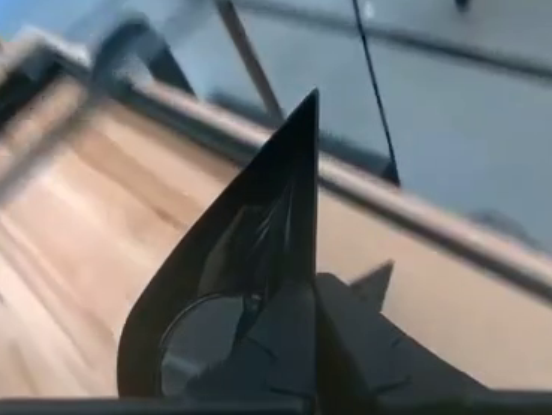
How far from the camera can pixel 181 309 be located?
0.14 meters

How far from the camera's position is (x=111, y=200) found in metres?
0.42

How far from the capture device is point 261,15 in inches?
81.61

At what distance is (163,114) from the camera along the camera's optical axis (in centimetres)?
44.7

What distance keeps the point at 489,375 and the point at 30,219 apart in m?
0.40

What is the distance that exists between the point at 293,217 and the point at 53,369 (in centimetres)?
29.7

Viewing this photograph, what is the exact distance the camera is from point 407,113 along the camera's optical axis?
1493 millimetres

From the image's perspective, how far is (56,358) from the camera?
344 millimetres

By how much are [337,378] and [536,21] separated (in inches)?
69.48

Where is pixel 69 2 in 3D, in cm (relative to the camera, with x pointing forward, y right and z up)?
(283.3, -121.4, 120.4)

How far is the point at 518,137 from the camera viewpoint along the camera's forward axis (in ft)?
4.32

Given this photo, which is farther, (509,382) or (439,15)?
(439,15)

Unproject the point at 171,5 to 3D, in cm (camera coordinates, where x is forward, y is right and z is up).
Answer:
(238.2, -51.5, 99.0)

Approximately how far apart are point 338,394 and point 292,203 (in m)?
0.05

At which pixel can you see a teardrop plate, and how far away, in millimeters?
(238, 277), 128 millimeters

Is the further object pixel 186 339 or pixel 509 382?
pixel 509 382

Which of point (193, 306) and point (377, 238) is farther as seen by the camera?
point (377, 238)

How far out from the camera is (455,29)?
1.63 metres
